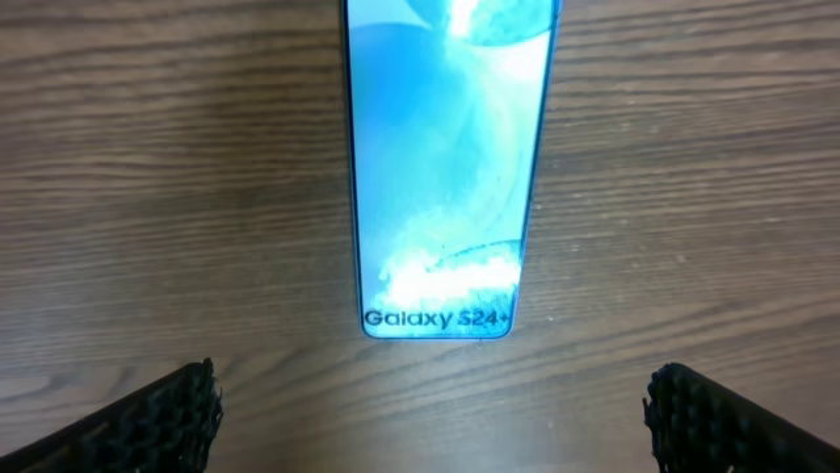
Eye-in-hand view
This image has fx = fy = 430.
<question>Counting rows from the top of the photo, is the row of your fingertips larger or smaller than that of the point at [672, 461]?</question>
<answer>The row number is smaller for the fingertips.</answer>
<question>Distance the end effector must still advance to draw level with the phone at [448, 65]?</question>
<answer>Still 9.5 centimeters.</answer>
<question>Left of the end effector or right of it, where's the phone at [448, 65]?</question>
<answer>Right!</answer>
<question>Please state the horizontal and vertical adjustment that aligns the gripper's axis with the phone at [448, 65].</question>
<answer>You'd move 1.1 centimeters right and 6.0 centimeters up.</answer>
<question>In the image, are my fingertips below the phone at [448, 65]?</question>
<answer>Yes.</answer>
